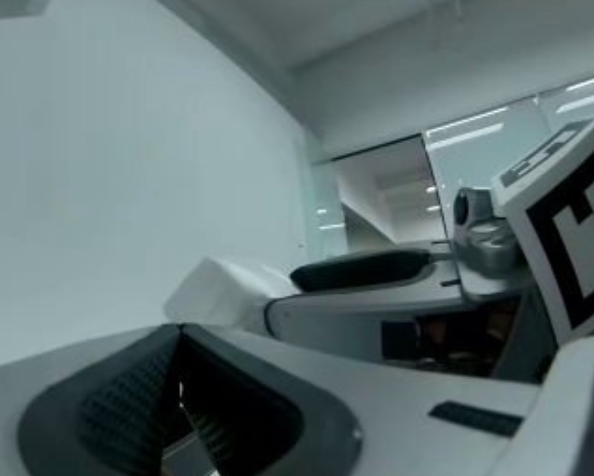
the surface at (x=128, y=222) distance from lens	75.4 centimeters
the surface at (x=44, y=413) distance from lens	4.0 centimeters
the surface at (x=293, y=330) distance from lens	15.6 centimeters
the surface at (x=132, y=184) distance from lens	77.6 centimeters
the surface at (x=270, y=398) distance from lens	7.0 centimeters
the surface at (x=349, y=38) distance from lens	269.7 centimeters
